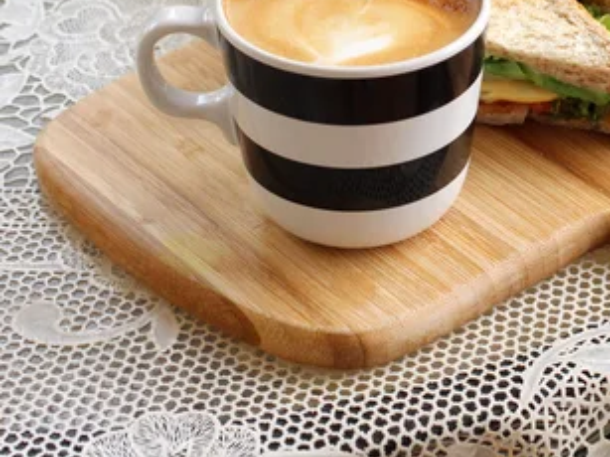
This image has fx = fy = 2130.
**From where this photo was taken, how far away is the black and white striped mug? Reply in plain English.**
The distance from the camera to the black and white striped mug comes out to 61.3 cm.

